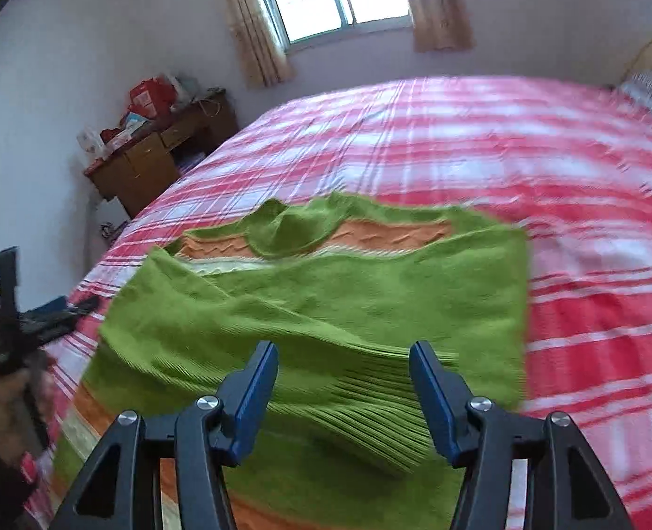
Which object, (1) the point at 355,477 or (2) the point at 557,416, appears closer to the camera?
(2) the point at 557,416

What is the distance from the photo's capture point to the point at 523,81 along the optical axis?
2.414ft

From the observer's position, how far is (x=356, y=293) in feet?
0.73

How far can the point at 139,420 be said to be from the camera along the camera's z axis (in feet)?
0.21

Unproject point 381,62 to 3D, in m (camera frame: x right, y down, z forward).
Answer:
(0.366, -1.413, 1.602)

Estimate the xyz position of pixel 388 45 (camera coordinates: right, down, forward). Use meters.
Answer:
(0.403, -1.501, 1.501)

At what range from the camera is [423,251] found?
9.14 inches

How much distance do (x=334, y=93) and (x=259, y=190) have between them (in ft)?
2.94

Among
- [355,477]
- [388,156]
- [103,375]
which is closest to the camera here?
[355,477]

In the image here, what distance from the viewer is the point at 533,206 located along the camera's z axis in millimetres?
239

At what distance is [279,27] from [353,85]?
0.76m

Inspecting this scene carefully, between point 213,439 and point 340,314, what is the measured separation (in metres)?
0.15

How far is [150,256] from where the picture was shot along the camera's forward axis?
1.129 ft

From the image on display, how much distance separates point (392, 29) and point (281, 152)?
1664 mm

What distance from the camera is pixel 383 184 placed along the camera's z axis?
0.35 m

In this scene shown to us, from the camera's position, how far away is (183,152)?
1.88 m

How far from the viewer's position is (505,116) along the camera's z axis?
0.45 metres

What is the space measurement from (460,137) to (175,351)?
0.50 metres

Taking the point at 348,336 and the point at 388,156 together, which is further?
the point at 388,156

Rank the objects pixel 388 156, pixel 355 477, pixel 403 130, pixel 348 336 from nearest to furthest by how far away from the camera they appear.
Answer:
pixel 355 477 < pixel 348 336 < pixel 388 156 < pixel 403 130

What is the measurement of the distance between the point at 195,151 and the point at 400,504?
2.38 metres

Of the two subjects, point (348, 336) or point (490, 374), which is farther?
point (348, 336)

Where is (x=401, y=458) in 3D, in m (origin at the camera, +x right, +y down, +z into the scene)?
(0.037, 0.098, 0.118)
